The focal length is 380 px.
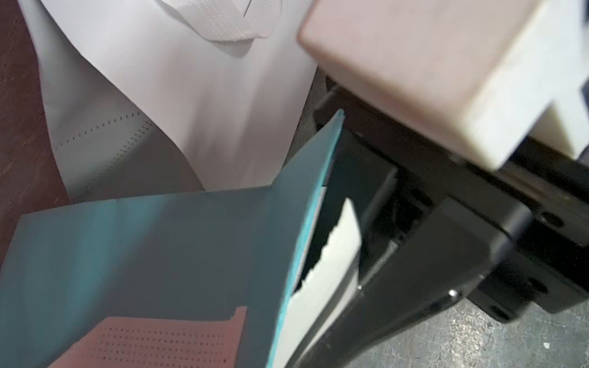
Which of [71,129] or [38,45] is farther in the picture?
[71,129]

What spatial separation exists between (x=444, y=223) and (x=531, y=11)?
6.6 cm

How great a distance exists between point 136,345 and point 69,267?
0.228 ft

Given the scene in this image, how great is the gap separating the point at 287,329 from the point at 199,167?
0.112 meters

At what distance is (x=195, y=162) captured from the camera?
0.202 m

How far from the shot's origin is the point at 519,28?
0.061 meters

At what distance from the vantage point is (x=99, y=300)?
165mm

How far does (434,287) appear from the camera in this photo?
11.2 cm

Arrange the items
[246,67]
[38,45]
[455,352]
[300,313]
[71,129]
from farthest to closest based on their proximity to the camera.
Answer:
1. [455,352]
2. [246,67]
3. [71,129]
4. [38,45]
5. [300,313]

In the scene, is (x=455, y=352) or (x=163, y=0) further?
(x=455, y=352)

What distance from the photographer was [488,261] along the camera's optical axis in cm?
10.9

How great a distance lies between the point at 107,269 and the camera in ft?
0.560

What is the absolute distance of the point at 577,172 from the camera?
11.6cm

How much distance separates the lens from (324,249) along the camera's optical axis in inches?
4.91

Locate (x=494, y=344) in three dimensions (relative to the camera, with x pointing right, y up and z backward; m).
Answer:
(0.155, -0.120, -0.316)

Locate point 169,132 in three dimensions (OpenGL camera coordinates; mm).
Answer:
(-63, 24, -184)

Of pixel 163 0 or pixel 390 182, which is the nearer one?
pixel 390 182

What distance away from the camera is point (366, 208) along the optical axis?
130 millimetres

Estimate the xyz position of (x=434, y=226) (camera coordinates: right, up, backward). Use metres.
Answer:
(0.040, -0.012, -0.118)

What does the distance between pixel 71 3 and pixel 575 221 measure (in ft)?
0.609

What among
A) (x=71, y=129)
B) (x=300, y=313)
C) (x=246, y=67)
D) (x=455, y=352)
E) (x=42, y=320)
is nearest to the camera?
(x=300, y=313)

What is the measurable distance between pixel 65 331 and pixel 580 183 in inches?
8.02

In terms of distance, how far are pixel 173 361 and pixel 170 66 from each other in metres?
0.133
